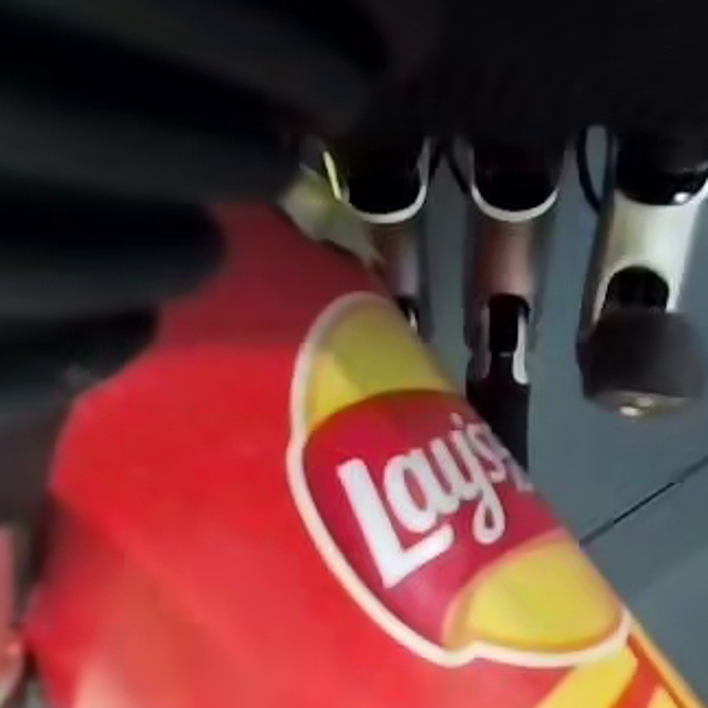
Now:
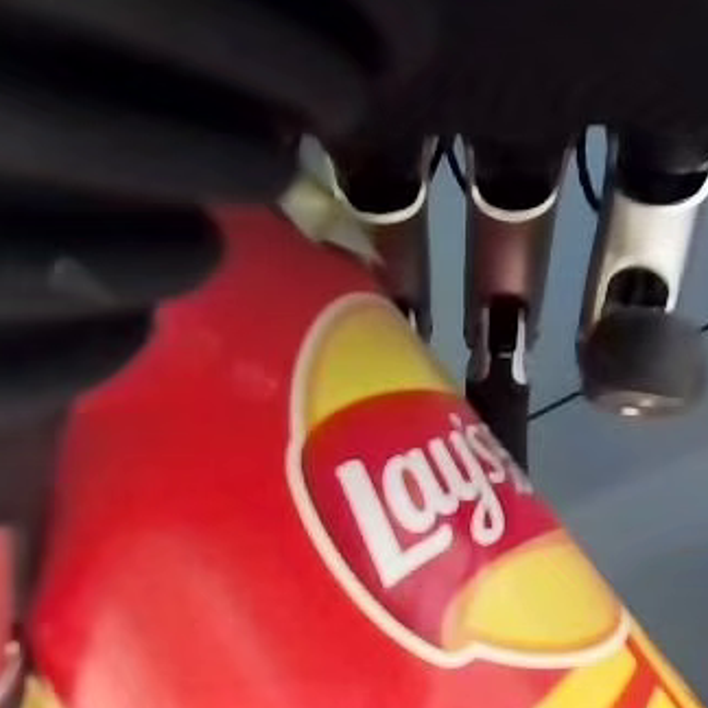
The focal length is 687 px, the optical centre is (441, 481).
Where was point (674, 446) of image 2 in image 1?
out of view
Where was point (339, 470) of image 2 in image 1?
moved
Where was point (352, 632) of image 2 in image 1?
moved
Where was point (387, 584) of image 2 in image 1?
moved
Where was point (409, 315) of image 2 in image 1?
on the gripper
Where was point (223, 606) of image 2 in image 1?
moved
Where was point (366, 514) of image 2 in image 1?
moved
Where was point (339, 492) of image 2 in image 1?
moved
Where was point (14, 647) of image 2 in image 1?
on the gripper
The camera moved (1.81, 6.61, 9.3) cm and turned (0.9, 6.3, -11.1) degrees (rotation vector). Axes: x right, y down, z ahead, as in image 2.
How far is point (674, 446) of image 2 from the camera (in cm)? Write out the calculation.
Match in image 1: out of view, so can't triangulate
Estimated depth ≈ 28.2 cm
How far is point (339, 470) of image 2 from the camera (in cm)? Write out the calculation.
Match in image 1: it moved, so can't triangulate
Estimated depth ≈ 7.6 cm
